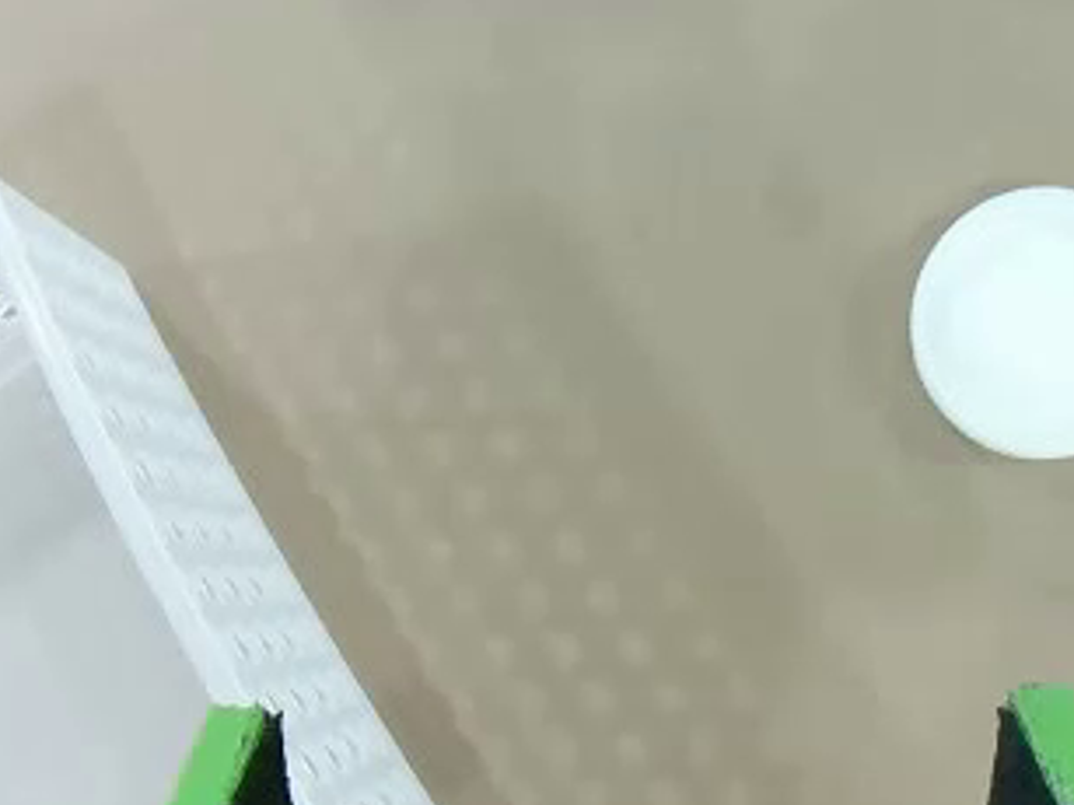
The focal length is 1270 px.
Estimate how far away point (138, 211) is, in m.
0.27
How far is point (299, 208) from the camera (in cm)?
26.8
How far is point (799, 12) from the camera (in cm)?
26.3
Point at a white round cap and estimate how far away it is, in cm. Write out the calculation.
Pixel: (1047, 309)
Endpoints: (1046, 187), (1046, 456)
Size in pixels = 456 - 187 = 269 px
True size ≈ 5.4 cm
Distance = focal length · true size / size in pixels = 1270 · 5.4 / 269 = 25.5 cm
